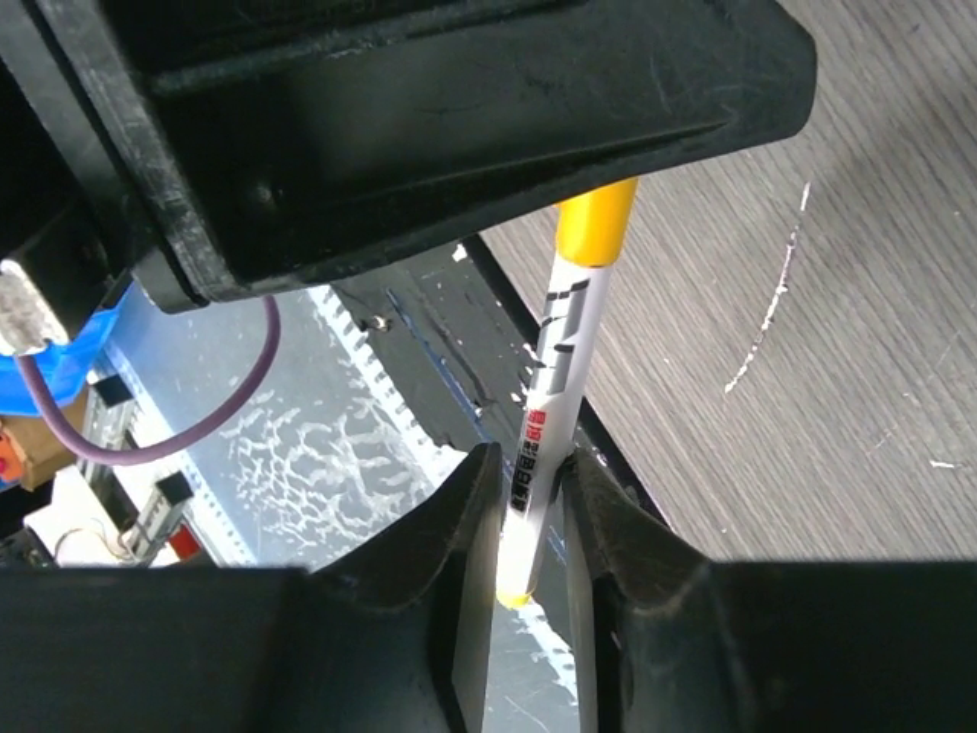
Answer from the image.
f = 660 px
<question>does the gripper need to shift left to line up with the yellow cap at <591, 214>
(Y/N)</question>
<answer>N.</answer>
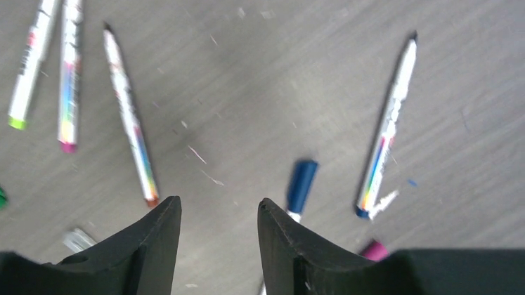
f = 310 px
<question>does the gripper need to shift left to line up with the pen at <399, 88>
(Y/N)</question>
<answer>N.</answer>
